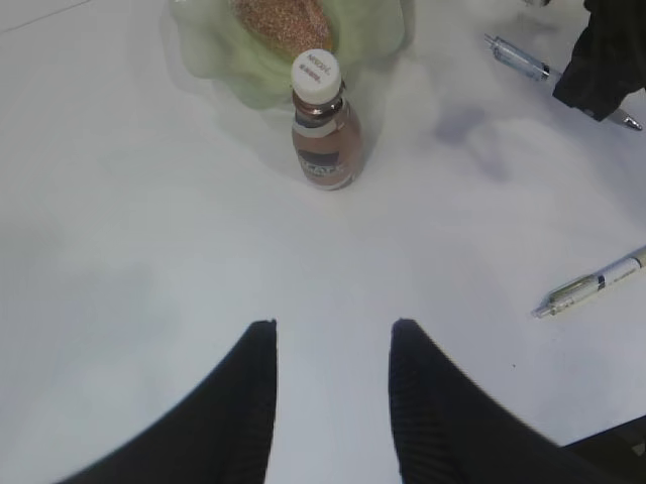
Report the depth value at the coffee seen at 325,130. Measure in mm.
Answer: 360 mm
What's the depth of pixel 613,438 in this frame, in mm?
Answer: 396 mm
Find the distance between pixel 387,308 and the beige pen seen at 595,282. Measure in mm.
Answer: 173 mm
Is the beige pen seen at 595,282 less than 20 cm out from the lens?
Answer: No
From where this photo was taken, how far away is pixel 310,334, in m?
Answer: 0.435 m
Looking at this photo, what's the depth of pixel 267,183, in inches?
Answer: 18.7 in
